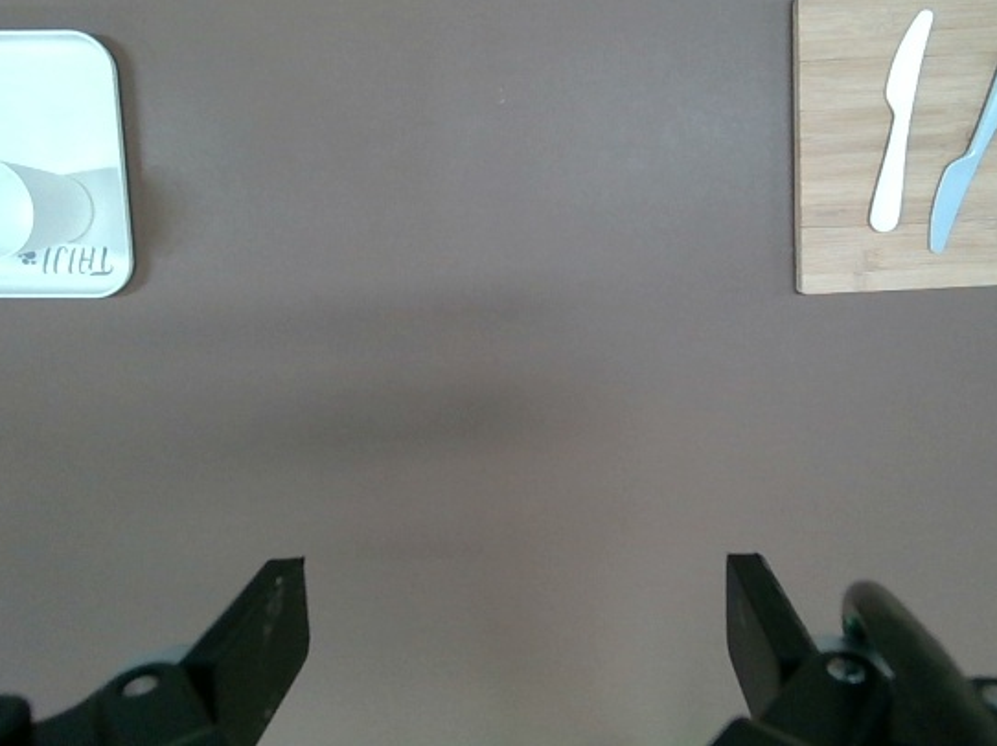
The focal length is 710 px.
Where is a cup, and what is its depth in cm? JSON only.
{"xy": [17, 203], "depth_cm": 52.5}
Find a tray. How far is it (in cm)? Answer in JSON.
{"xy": [45, 85], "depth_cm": 58.8}
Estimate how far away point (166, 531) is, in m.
0.646
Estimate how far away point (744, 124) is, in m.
0.582
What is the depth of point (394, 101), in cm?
58.7
